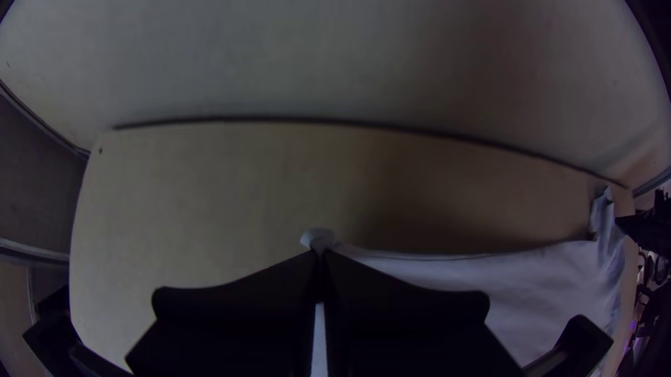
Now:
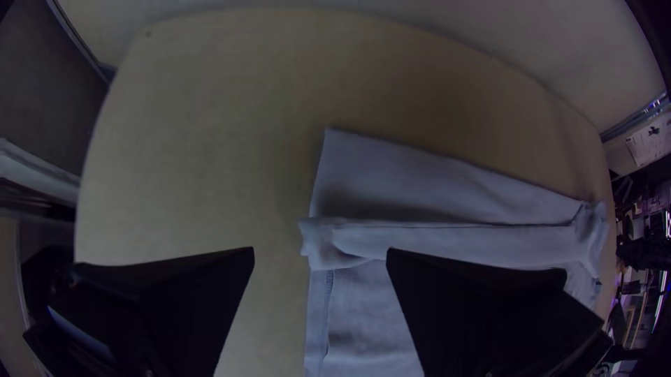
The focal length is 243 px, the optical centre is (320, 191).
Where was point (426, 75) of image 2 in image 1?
[444, 242]
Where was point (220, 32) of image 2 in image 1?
[167, 175]
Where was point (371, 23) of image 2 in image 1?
[375, 146]
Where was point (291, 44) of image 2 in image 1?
[248, 210]
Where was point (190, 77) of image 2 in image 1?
[140, 251]
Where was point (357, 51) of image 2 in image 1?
[344, 218]
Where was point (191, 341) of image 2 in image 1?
on the gripper
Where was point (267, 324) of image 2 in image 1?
out of view
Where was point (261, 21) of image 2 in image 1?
[215, 157]
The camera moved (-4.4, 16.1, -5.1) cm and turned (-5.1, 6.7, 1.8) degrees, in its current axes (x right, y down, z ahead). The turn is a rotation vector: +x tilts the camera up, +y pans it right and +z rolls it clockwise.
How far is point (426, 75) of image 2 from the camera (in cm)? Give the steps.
Match in image 1: (444, 242)
Lens distortion: too large to triangulate
Depth by eye: about 24.3 cm
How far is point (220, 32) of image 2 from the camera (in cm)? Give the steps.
Match in image 1: (167, 175)
Lens distortion: too large to triangulate
Depth by eye: about 22.0 cm
